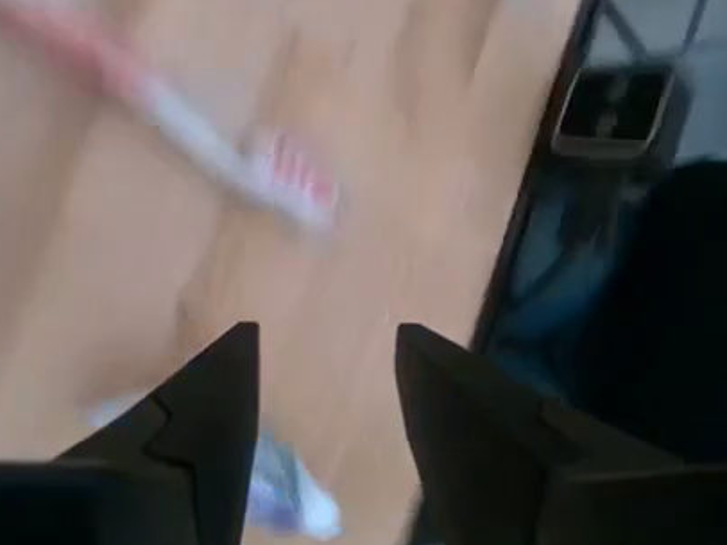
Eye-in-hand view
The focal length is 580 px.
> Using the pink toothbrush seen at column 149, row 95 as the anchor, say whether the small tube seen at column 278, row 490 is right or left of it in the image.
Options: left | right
right
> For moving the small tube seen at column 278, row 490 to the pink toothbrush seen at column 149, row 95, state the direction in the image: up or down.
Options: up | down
up
